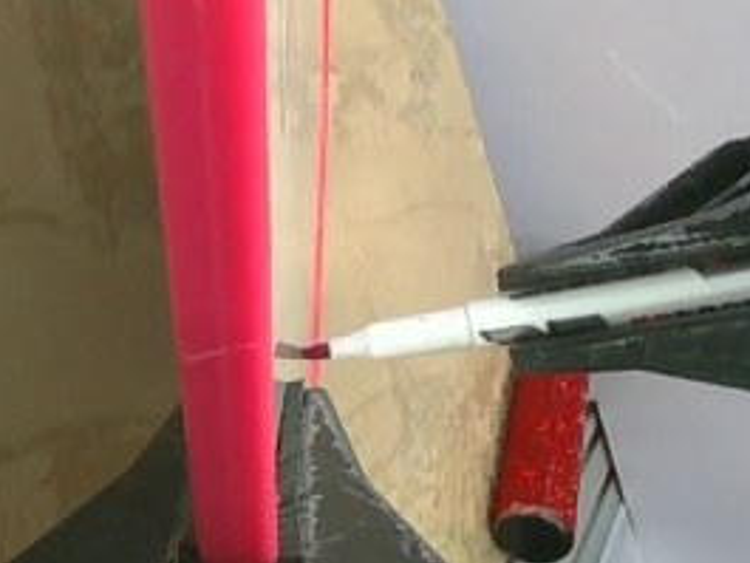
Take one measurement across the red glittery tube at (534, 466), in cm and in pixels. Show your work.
Real size ~ 4.0 cm
Edge pixels: (502, 463), (580, 471)
Size in the image = sqrt((580 - 502)**2 + (471 - 463)**2) = 78 px
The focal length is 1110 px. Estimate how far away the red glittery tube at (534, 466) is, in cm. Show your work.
Distance = focal length * real size / size in the image = 1110 * 4.0 / 78 = 56.9 cm
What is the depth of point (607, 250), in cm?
21.5
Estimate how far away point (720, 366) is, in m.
0.215
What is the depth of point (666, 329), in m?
0.210
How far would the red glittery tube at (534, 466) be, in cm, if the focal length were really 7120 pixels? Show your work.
Distance = focal length * real size / size in the image = 7120 * 4.0 / 78 = 365.1 cm
